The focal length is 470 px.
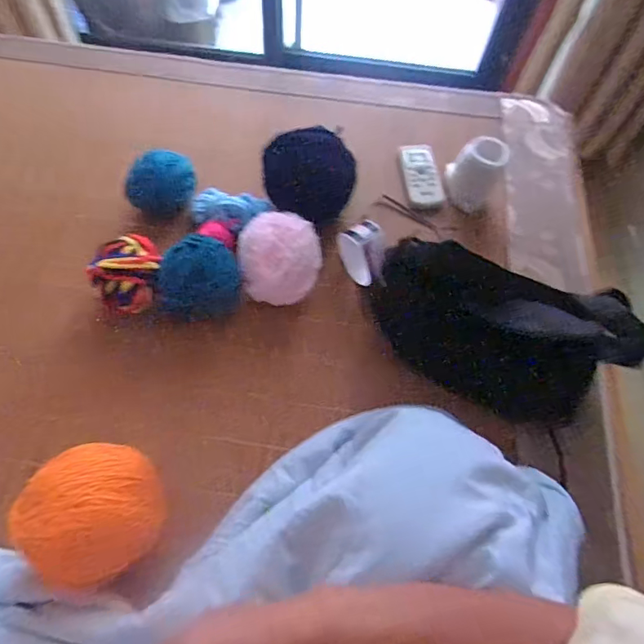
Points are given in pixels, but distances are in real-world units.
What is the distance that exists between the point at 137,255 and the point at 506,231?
1.833 ft

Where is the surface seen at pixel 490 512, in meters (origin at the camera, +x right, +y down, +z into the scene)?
(0.148, 0.167, 0.428)

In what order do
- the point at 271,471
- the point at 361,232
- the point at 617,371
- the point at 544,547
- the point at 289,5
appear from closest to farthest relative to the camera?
the point at 544,547 → the point at 617,371 → the point at 271,471 → the point at 361,232 → the point at 289,5

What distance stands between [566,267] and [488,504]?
464mm

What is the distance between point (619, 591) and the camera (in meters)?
0.328

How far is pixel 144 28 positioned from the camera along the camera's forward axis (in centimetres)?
170.6

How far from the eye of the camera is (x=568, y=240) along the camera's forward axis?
2.453 ft

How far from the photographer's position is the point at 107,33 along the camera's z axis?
1.706m

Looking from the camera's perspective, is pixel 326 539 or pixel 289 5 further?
pixel 289 5

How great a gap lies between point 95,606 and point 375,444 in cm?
32.1

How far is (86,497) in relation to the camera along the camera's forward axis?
1.434 ft

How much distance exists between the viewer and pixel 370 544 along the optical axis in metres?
0.419

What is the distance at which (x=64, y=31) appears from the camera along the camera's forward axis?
1.302m

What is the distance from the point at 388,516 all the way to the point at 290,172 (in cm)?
47.3

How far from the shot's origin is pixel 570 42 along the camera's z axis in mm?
1079

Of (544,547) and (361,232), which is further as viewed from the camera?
(361,232)

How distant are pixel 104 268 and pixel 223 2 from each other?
74.62 inches

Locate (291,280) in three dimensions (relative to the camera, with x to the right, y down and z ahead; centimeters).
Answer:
(-4.0, -5.5, 60.8)

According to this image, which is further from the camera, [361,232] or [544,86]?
[544,86]

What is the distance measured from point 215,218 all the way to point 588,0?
991 mm

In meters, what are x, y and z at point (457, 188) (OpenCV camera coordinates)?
(0.220, -0.219, 0.764)

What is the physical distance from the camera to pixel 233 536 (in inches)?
20.42

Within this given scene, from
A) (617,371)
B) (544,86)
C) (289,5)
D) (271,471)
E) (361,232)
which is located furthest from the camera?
(289,5)
